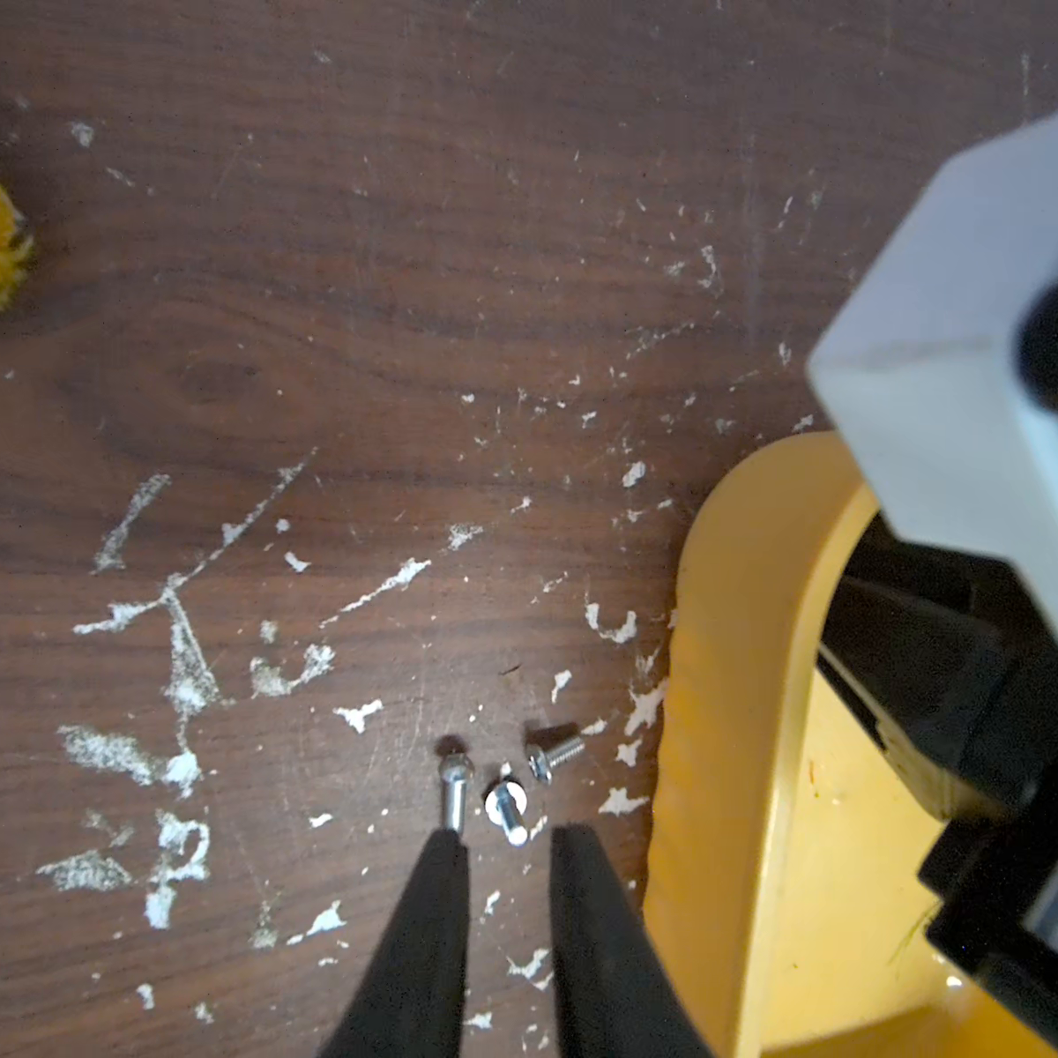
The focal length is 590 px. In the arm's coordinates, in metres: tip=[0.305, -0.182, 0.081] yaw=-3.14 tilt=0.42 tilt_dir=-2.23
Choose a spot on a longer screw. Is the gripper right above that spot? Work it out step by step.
Longer screw: pixel (456, 765)
Where the gripper would land: (432, 684)
Error right in the picture ≈ 0.005 m
Error up in the picture ≈ -0.021 m
Picture right, in the arm's axes = (cos(yaw), sin(yaw)) = (cos(-3.14), sin(-3.14)) = (-1.000, -0.002)
Picture up, in the arm's axes = (-sin(yaw), cos(yaw)) = (0.002, -1.000)
Move = error right × picture right + error up × picture up = 0.005 × (-1.000, -0.002) + (-0.021) × (0.002, -1.000) = (-0.005, 0.021) m
Goal = tip + move = (0.305, -0.182) + (-0.005, 0.021) = (0.300, -0.161) m
Distance to move = √((-0.005)² + 0.021²) = 0.022 m
Lined up (within 0.02 m)? 0.022 ≥ 0.02, so no
